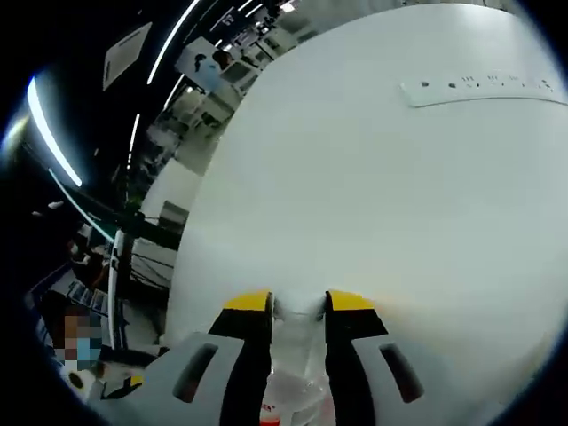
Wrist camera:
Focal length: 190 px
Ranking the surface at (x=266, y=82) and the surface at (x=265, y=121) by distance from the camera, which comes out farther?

The surface at (x=266, y=82).

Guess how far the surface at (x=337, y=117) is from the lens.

Around 206 millimeters.

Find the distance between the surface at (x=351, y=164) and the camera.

Around 167 millimeters.

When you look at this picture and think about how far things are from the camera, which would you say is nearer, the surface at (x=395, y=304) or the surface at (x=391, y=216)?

The surface at (x=395, y=304).

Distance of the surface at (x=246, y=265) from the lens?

Around 200 millimeters.

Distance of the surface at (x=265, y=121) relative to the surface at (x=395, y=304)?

Around 349 millimeters.

